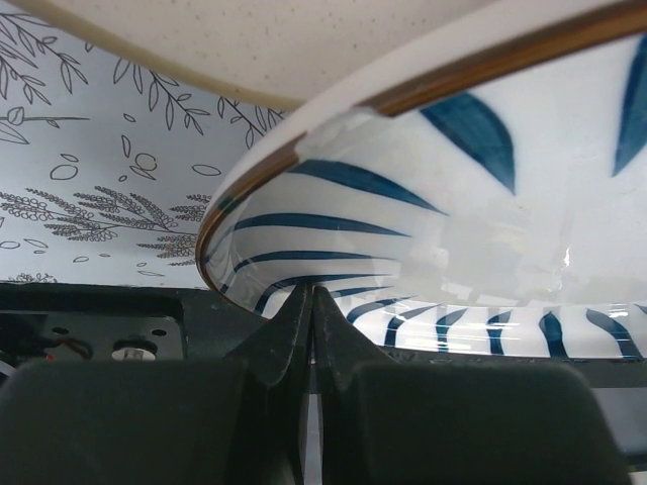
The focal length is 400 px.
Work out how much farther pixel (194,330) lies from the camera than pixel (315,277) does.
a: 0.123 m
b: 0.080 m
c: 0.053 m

c

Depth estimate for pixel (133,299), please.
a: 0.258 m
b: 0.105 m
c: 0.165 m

c

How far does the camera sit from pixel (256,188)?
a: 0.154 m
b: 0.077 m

b

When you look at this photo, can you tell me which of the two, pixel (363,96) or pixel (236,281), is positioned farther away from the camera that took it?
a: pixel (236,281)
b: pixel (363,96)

a

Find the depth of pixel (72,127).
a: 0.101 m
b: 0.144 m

a

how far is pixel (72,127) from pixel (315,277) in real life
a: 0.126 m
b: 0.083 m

b

